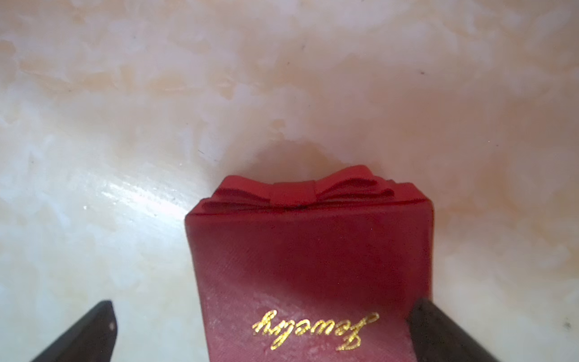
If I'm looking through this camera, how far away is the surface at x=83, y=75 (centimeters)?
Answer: 12.9 cm.
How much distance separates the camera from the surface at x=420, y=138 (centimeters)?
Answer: 13.5 cm.
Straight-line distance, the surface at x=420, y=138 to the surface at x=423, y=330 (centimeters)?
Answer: 7.0 cm.
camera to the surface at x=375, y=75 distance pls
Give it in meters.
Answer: 0.129 m.
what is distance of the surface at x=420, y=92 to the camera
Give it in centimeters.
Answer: 13.1 cm.
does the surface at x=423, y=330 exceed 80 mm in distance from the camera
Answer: Yes.
